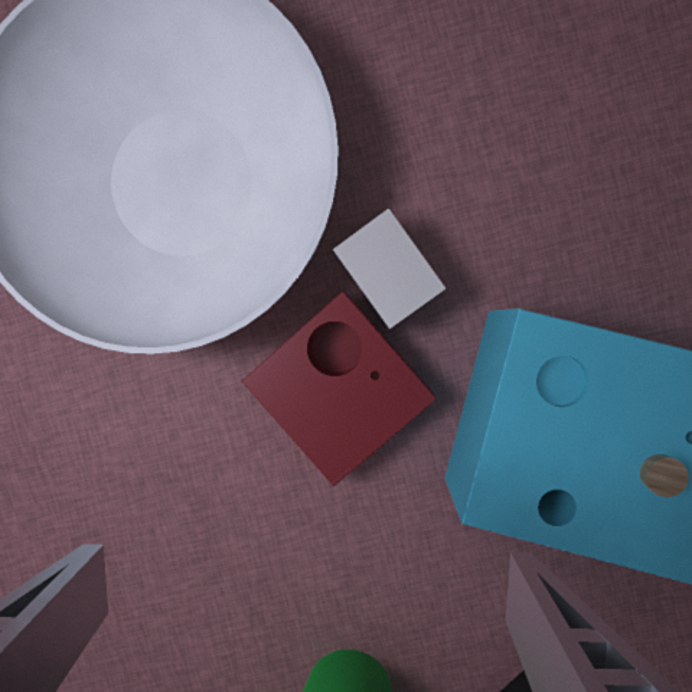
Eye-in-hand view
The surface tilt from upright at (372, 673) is 7 deg.
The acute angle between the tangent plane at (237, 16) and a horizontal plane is 55 deg.
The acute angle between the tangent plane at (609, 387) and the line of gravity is 90 deg.
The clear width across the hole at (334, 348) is 28 mm.
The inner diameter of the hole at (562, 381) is 22 mm.
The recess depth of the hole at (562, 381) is 4 mm.
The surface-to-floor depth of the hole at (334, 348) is 20 mm.
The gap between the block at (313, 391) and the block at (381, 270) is 5 mm.
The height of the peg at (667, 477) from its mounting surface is 6 mm.
